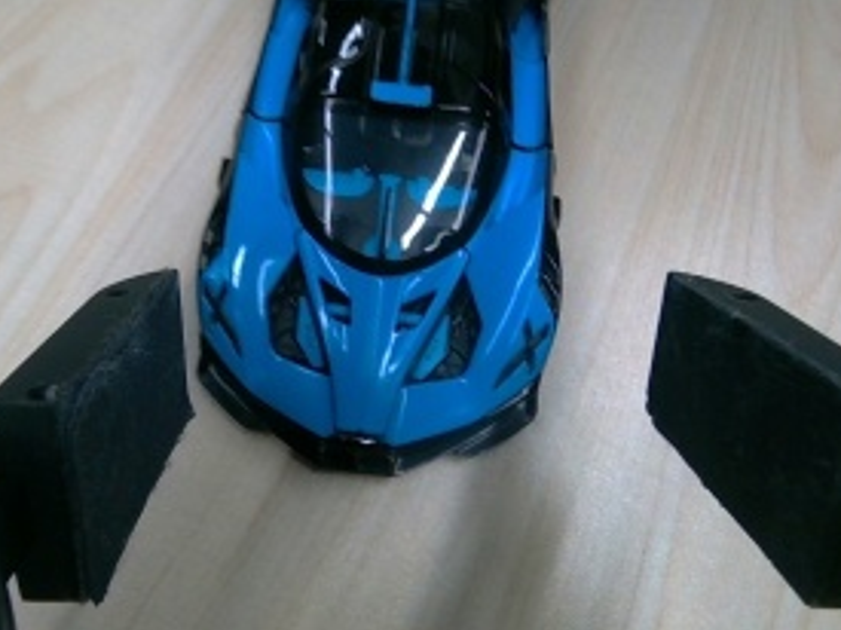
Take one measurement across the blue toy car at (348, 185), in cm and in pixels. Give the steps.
Actual size: about 6.4 cm
Endpoints: (222, 184), (549, 187)
Size in pixels = sqrt((549 - 222)^2 + (187 - 184)^2) = 327 px
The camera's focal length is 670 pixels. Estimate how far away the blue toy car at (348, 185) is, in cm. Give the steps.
Distance from the camera = focal length * actual size / size in pixels = 670 * 6.4 / 327 = 13.1 cm
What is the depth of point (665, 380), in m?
0.081
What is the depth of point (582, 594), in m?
0.120
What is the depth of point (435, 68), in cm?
13.5
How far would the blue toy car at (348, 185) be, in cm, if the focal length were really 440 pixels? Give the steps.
Distance from the camera = focal length * actual size / size in pixels = 440 * 6.4 / 327 = 8.6 cm
